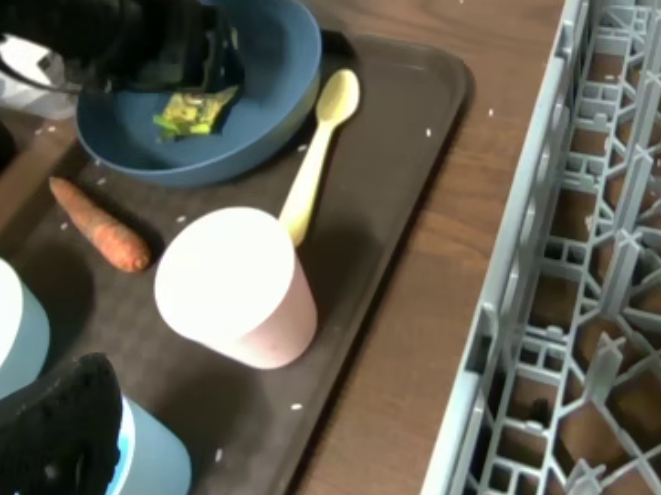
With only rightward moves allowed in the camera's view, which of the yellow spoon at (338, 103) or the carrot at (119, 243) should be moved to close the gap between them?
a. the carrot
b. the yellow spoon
a. the carrot
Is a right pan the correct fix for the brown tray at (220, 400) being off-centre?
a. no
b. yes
a. no
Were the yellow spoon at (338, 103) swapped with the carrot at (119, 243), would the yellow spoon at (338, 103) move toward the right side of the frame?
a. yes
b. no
b. no
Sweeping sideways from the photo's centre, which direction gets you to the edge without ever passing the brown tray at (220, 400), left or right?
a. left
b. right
b. right
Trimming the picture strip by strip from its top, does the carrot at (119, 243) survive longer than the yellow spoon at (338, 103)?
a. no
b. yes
b. yes
